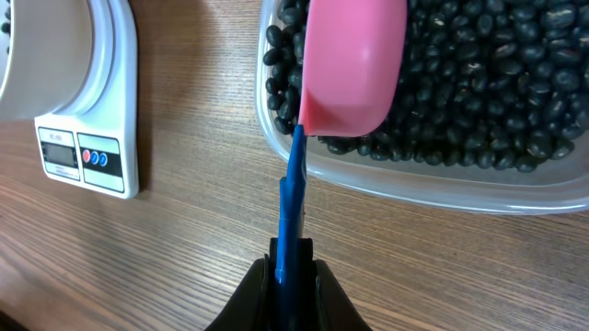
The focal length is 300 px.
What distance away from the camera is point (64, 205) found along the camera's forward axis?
0.371 m

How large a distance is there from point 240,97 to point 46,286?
16.22 inches

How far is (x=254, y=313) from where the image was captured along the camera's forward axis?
6.2 cm

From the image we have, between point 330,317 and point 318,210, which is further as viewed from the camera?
point 318,210

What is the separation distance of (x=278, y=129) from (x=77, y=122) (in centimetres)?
26.1

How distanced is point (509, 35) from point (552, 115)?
43 mm

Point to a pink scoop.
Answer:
(352, 64)

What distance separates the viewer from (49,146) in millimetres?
335

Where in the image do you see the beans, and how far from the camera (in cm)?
[479,102], 14.8 cm

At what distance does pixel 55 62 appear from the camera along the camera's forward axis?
22.2 centimetres

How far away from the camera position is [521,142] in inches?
5.45

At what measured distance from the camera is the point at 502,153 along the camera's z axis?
5.47 inches

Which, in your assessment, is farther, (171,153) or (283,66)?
(171,153)

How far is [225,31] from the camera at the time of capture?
24.3 cm

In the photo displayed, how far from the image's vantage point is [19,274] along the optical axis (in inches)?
17.43

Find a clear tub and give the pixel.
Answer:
(433, 188)

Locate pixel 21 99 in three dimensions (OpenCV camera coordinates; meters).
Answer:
(-0.199, -0.048, 0.218)

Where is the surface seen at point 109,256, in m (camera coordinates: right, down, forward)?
(-0.211, 0.106, 0.343)

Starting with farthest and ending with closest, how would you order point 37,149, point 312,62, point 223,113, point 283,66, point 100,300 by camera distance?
point 37,149, point 100,300, point 223,113, point 283,66, point 312,62

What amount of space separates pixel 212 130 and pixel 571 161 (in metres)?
0.233
